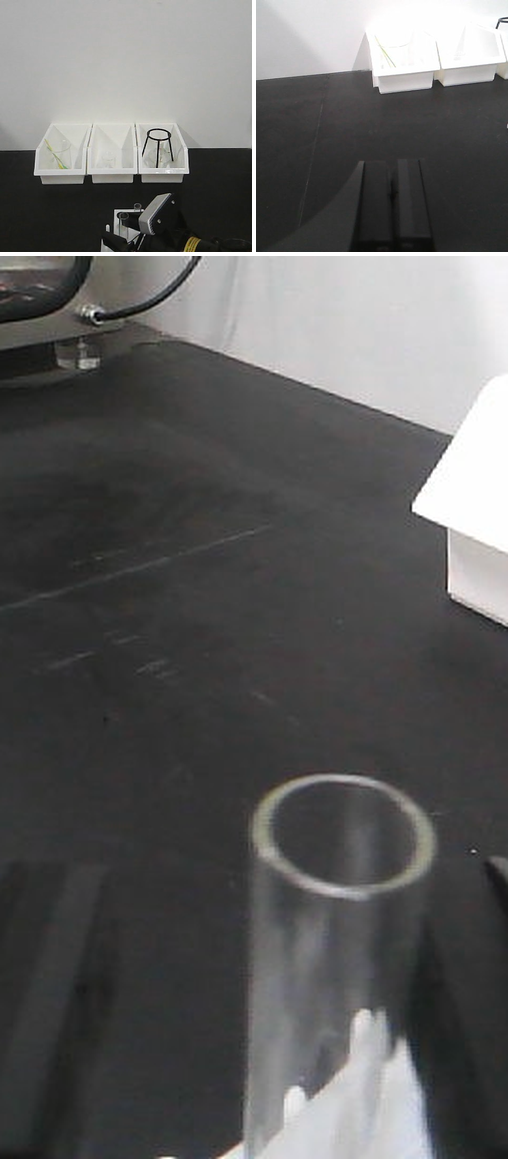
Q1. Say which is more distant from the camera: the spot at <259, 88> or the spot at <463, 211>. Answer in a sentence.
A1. The spot at <259, 88> is farther.

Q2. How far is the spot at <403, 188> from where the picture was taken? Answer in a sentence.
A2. I'd say 92 mm.

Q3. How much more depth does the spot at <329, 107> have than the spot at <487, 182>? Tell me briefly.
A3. Approximately 240 mm.

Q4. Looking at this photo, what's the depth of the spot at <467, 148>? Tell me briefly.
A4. Looks like 412 mm.

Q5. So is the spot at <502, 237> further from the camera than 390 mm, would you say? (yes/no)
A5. No.

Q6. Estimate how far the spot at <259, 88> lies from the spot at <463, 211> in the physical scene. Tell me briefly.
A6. Estimated: 633 mm.

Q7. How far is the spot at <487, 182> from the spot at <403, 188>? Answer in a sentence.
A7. The distance is about 290 mm.

